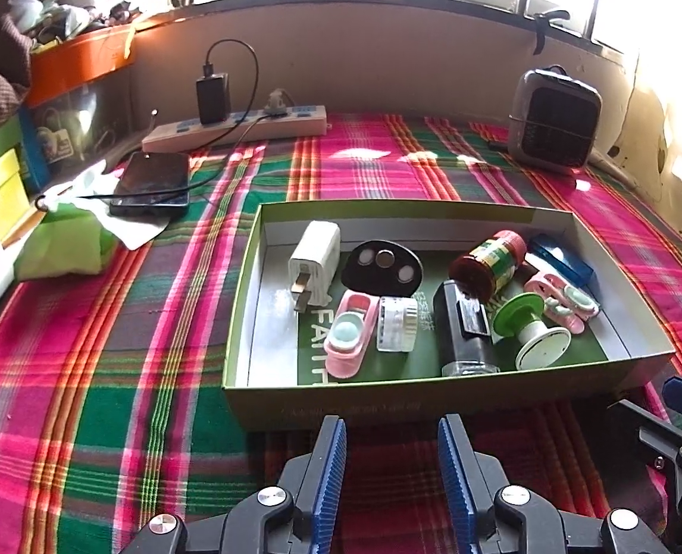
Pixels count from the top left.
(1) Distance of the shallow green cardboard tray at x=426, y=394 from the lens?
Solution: 14.0 cm
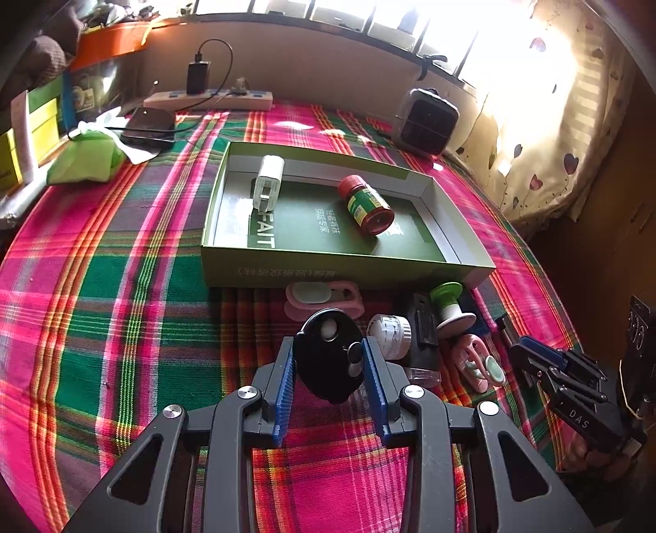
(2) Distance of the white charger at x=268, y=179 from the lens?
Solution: 18.1 cm
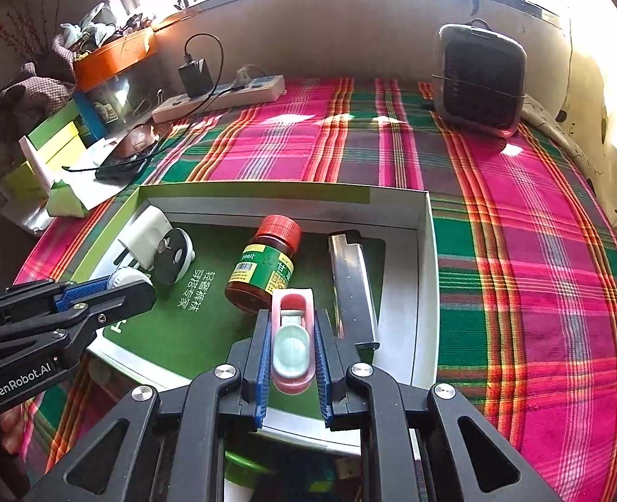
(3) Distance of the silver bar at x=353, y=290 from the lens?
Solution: 14.9 cm
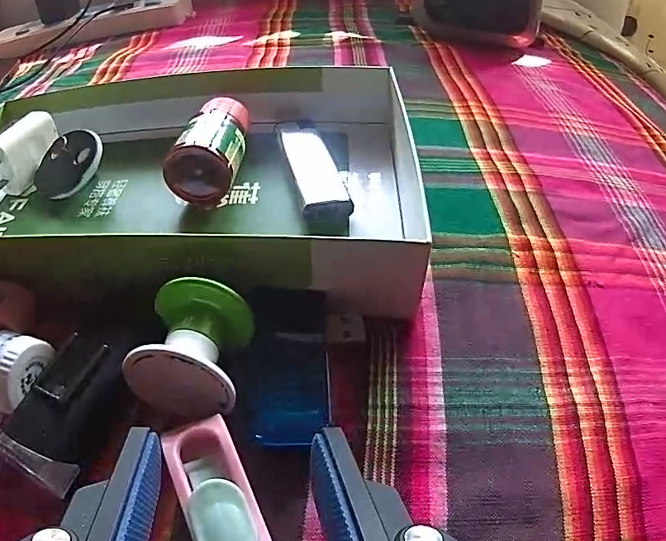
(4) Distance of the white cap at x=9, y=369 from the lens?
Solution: 13.0 cm
